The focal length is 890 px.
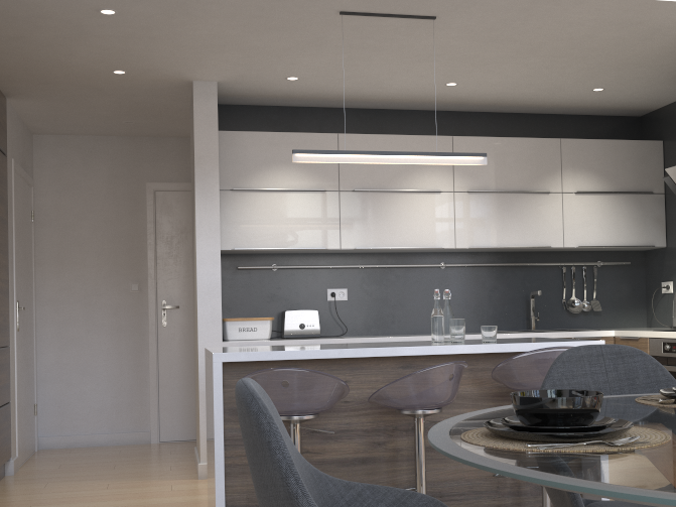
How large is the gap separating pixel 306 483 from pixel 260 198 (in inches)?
176

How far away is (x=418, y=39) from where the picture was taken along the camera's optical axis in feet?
16.2

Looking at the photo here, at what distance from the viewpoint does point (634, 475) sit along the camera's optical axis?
116 centimetres

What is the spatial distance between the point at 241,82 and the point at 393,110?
131cm

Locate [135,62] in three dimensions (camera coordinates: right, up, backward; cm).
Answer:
(-118, 111, -532)

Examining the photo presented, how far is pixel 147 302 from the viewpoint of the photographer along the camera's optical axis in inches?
288

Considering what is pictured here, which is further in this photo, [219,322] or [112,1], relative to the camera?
[219,322]

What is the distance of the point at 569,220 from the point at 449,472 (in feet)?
9.25

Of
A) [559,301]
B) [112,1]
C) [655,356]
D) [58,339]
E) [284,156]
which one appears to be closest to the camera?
[112,1]

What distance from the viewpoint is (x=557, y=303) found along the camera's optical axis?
6719mm

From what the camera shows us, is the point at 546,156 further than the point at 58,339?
No

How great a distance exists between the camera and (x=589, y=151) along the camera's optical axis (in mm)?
6509

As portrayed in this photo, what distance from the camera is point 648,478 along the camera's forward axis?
113cm

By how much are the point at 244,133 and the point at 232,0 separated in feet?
5.85

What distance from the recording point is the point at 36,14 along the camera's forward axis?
4473 millimetres

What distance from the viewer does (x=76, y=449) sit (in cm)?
705

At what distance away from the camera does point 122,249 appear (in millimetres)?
7322

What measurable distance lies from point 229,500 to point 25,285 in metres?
3.35

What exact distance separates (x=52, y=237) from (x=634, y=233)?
4512 mm

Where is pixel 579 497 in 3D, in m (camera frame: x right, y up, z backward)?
(0.57, -0.58, -2.08)

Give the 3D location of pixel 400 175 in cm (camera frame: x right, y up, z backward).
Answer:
(44, 54, -623)

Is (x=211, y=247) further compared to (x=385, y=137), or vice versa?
(x=385, y=137)

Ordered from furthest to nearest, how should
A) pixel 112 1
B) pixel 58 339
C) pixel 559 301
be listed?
pixel 58 339, pixel 559 301, pixel 112 1
